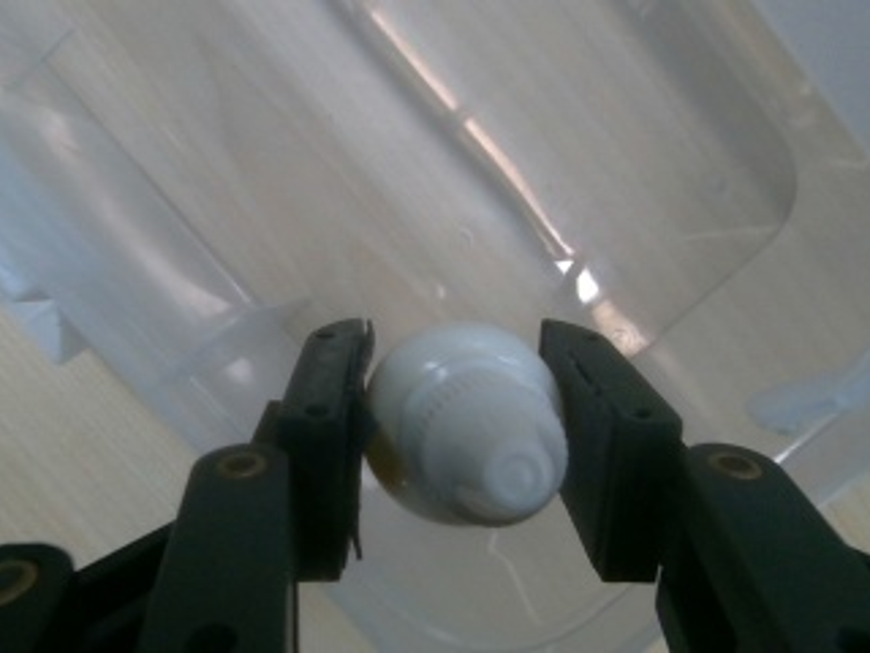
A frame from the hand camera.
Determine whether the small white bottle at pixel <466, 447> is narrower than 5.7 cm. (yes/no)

yes

